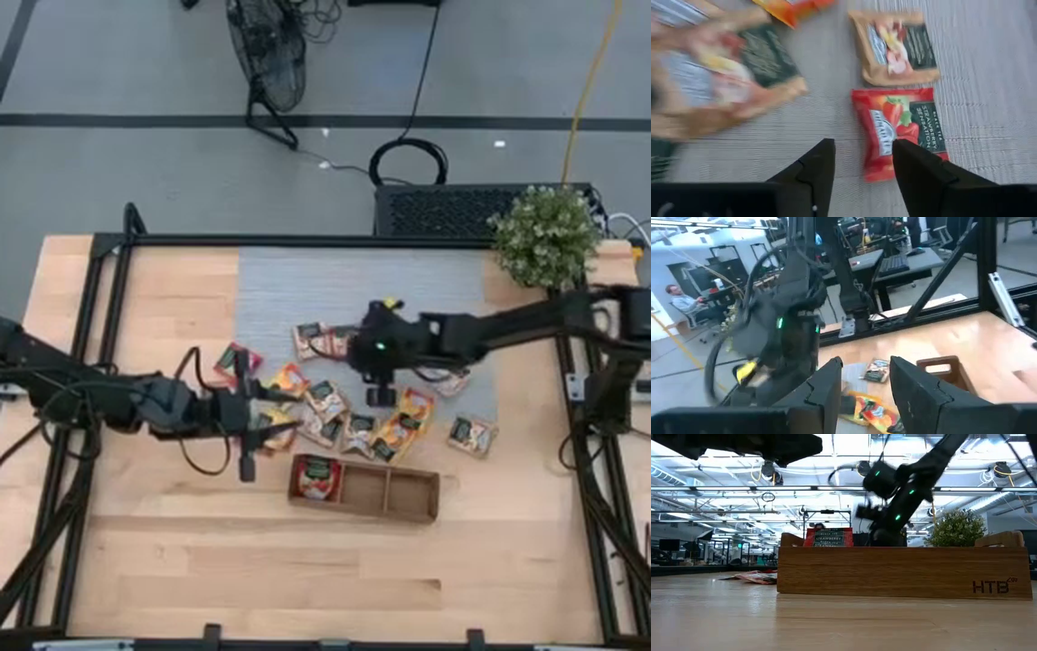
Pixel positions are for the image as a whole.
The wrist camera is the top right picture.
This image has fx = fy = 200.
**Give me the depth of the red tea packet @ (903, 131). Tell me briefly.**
Roughly 140 millimetres.

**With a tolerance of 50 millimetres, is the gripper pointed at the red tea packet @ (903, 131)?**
Yes.

